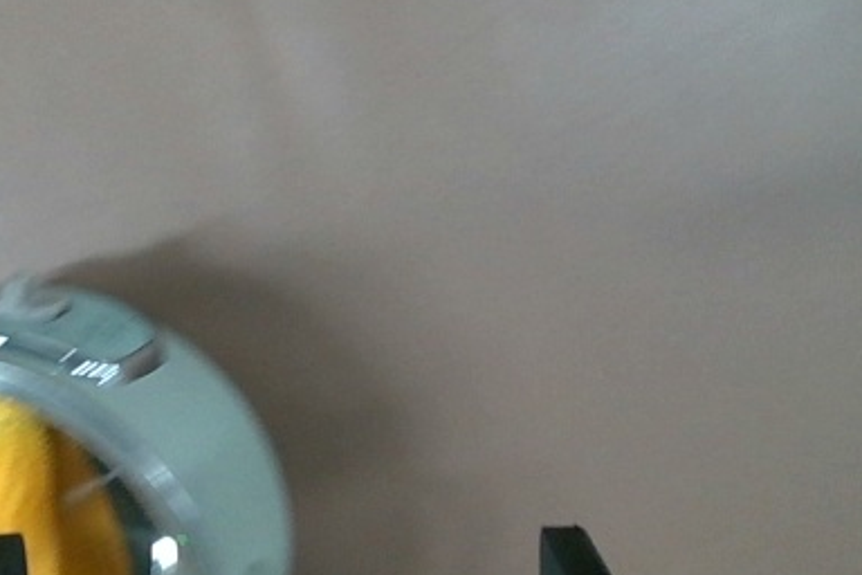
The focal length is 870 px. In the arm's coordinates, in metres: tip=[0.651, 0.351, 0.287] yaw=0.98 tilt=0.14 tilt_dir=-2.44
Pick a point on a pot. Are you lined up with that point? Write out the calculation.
Pot: at (214, 461)
Going straight down, the gripper lands at: (394, 299)
Error right in the picture: about -0.071 m
Error up in the picture: about -0.055 m
Picture right, in the arm's axes = (cos(yaw), sin(yaw)) = (cos(0.98), sin(0.98)) = (0.557, 0.830)
Picture up, in the arm's axes = (-sin(yaw), cos(yaw)) = (-0.830, 0.557)
Move = error right * picture right + error up * picture up = -0.071 * (0.557, 0.830) + (-0.055) * (-0.830, 0.557) = (0.006, -0.090) m
New position = tip + move = (0.651, 0.351) + (0.006, -0.090) = (0.657, 0.261) m
Length of the move = sqrt(0.006^2 + (-0.090)^2) = 0.090 m
Lined up (within 0.02 m)? 0.090 >= 0.02, so no
